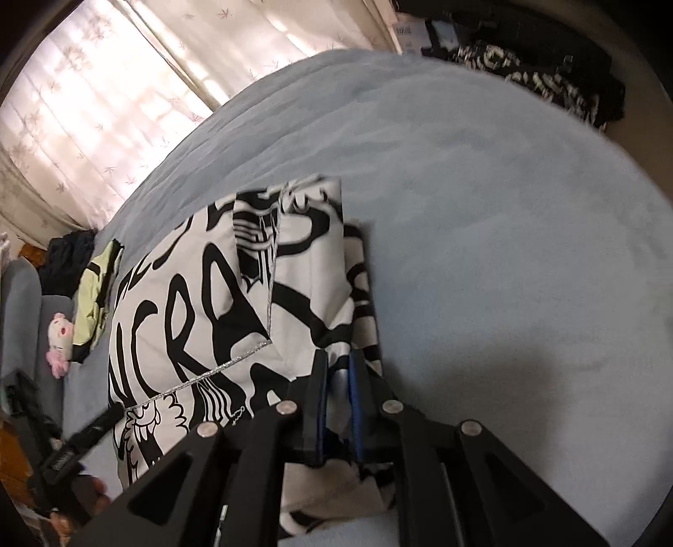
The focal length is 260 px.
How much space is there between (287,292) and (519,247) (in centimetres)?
16.0

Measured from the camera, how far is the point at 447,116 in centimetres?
24.2

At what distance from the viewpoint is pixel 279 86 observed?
0.586m

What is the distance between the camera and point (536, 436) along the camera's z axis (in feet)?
0.306

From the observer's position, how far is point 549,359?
0.109m

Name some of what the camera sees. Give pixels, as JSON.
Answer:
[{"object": "pink plush toy", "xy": [59, 337]}]

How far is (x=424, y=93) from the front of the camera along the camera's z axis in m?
0.287

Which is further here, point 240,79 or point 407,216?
point 240,79

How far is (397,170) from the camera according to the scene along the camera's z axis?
22.7cm

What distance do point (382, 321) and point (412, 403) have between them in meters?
0.057

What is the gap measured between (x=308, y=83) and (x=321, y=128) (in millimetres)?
318

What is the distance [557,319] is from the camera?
0.116m

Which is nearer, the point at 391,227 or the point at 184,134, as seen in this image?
the point at 391,227

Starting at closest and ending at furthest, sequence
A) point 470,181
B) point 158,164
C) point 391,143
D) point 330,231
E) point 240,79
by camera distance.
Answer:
1. point 330,231
2. point 470,181
3. point 391,143
4. point 240,79
5. point 158,164

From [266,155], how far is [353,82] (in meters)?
0.248

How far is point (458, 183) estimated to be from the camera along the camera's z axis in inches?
7.55

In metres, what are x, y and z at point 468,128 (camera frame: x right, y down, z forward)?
(0.146, -0.181, 0.220)

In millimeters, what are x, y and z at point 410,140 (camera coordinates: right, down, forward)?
(80, -165, 243)
